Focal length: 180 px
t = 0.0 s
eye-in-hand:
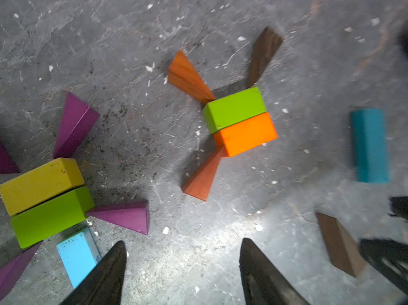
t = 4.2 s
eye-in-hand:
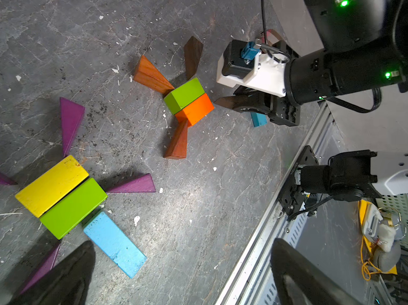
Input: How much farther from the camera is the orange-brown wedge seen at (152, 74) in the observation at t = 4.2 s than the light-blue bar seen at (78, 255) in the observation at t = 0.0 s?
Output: 3.1 in
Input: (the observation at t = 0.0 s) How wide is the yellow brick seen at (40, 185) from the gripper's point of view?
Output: 1.2 in
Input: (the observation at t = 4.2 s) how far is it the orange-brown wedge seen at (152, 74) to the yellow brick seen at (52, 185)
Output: 7.1 in
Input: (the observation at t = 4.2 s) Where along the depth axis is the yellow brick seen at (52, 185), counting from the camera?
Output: 7.2 in
